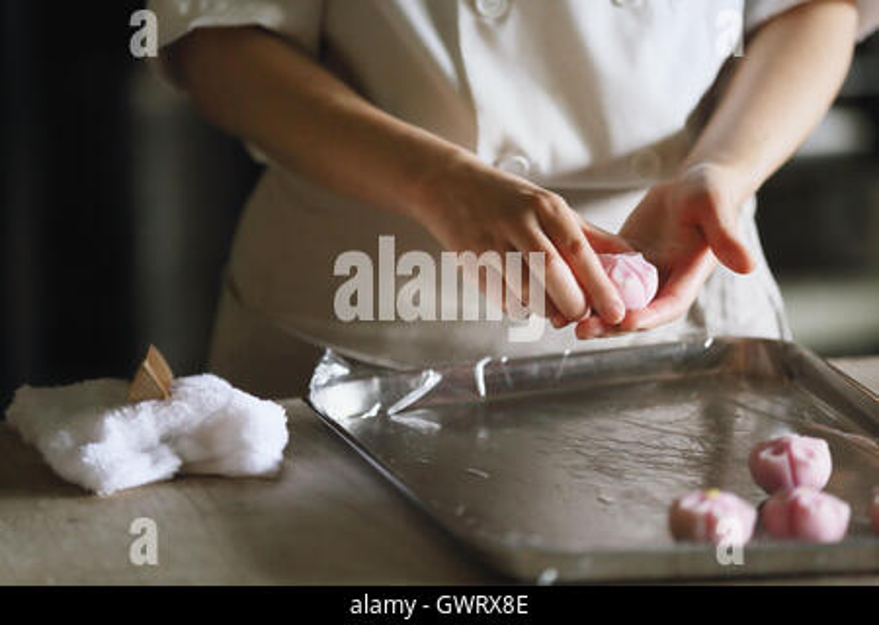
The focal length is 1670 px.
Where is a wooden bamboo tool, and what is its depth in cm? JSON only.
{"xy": [151, 377], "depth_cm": 95.8}
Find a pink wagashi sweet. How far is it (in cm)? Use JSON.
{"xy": [805, 516], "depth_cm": 84.4}
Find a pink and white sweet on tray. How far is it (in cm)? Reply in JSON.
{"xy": [711, 518], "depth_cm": 83.4}
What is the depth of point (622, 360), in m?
1.121
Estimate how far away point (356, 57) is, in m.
1.257
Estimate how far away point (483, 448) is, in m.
0.994
